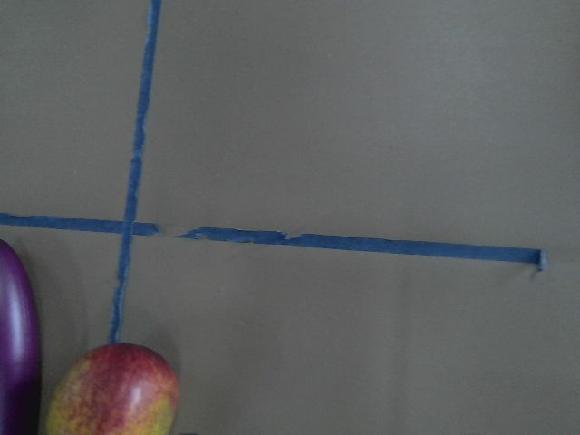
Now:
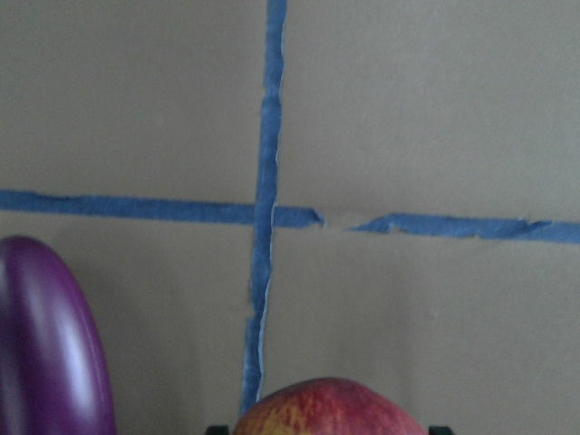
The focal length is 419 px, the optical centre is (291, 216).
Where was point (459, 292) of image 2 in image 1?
[237, 276]
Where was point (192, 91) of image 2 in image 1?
[93, 153]
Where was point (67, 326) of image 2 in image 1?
[7, 287]
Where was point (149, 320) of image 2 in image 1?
[61, 288]
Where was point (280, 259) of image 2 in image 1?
[135, 254]
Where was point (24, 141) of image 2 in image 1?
[3, 184]
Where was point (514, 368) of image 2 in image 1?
[267, 324]
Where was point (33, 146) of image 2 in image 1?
[7, 187]
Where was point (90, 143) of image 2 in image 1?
[36, 185]
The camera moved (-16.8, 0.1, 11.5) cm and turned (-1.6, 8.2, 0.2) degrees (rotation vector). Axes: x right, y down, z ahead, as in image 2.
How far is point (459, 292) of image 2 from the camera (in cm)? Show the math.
Match in image 1: (237, 276)
Lens distortion: small
Without the rotation = (237, 276) rotated by (1.6, -8.2, -0.2) degrees = (175, 266)
Shift in x = 175 - 459 = -284 px
Pixels from centre = 175 - 291 = -116 px
Depth = (focal length * move right - pixels from centre * move ahead) / shift = (419 * (-16.8) - (-116) * 11.5) / (-284) = (-7039.2 - (-1334)) / (-284) = -5705.2 / (-284) = 20.1 cm
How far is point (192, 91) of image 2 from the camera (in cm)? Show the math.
Match in image 1: (93, 153)
Lens distortion: small
Without the rotation = (93, 153) rotated by (1.6, -8.2, -0.2) degrees = (12, 136)
Shift in x = 12 - 192 = -180 px
Pixels from centre = 12 - 291 = -279 px
Depth = (focal length * move right - pixels from centre * move ahead) / shift = (419 * (-16.8) - (-279) * 11.5) / (-180) = (-7039.2 - (-3208.5)) / (-180) = -3830.7 / (-180) = 21.3 cm
